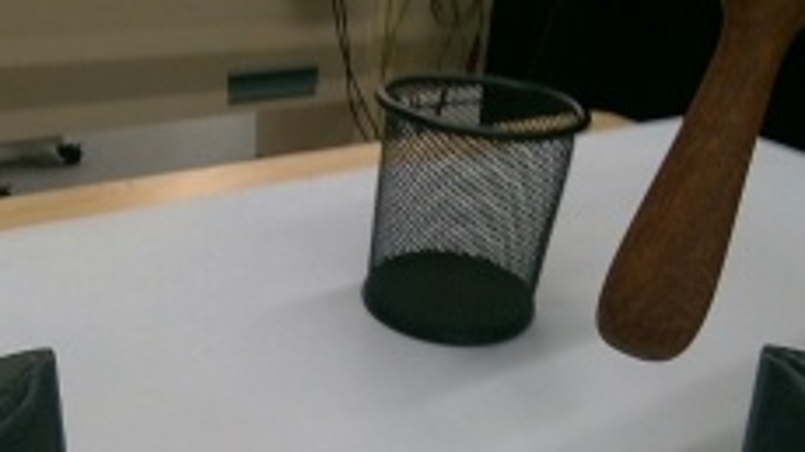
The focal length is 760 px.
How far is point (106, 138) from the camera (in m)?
2.18
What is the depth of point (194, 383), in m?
0.30
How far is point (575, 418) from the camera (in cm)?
29.7
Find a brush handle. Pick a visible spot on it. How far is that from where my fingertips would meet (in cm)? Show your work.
Where the fingertips would meet: pixel (384, 387), depth ≈ 11.4 cm
Brush handle: pixel (656, 299), depth ≈ 21.6 cm
Ahead = object depth - fingertip depth = 21.6 - 11.4 = 10.2 cm
Right of the fingertips ≈ 8.6 cm
Down from the fingertips ≈ -1.8 cm
Straight-line distance = sqrt(ahead^2 + right^2 + down^2) = sqrt(10.2^2 + 8.6^2 + (-1.8)^2) = 13.5 cm
